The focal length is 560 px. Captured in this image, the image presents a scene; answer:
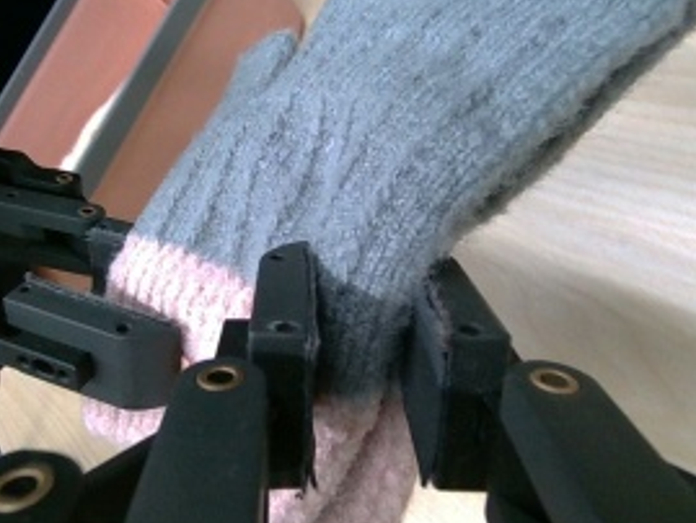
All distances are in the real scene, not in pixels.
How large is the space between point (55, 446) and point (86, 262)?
259mm

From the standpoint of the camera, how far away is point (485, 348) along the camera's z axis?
0.241 ft

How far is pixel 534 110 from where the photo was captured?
88 millimetres

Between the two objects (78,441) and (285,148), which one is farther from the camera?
(78,441)

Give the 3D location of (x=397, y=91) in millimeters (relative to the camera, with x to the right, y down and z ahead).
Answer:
(9, -32, 106)

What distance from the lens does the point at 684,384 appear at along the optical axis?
186 millimetres

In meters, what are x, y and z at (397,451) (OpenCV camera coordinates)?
(0.008, 0.034, 0.102)

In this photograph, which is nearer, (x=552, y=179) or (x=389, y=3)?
(x=389, y=3)

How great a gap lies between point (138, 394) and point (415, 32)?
100mm

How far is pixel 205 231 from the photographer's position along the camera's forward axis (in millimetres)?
130

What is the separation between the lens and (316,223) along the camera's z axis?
0.10m

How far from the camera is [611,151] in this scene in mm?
226

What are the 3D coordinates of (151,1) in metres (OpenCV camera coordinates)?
(-0.165, -0.219, 0.452)

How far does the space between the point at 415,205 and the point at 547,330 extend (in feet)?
0.47

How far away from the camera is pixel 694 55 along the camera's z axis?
0.22 meters

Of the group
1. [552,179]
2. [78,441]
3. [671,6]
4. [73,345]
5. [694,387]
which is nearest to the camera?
[671,6]

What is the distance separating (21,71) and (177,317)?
0.38m

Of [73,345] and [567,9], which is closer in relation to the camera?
[567,9]

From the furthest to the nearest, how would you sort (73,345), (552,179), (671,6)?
(552,179) > (73,345) > (671,6)

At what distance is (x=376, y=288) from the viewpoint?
0.09 m

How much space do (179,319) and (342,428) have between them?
5.7cm

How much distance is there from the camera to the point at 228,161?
0.429ft

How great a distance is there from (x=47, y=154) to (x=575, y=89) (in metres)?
0.45
